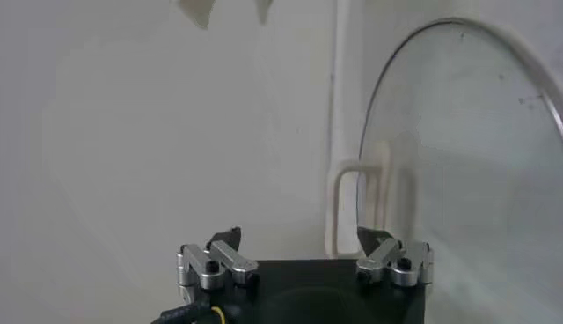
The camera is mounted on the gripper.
Let me know the depth of pixel (466, 198). Roughly is fine. Answer: 18 cm
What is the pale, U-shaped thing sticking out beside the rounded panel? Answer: A handle
How much distance lies between pixel (11, 209) and the point seen at (457, 158), point to point? Roughly is fine. Answer: 83 cm
I'm trying to tell which is farther from the camera, pixel (298, 109) or the point seen at (457, 158). Answer: pixel (298, 109)
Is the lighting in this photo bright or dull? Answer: The lighting is rather dull, with a flat grey look.
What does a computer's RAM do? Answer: It temporarily holds the data and programs the computer is using so they can be reached quickly.
Compared with pixel (347, 120), is pixel (193, 25) closer to the camera? Return a boolean. Answer: false
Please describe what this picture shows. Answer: A black gripper with two silver-jointed fingers is at the bottom, in front of a pale surface and a round, see-through panel with a thin metal rim and a light-coloured handle.
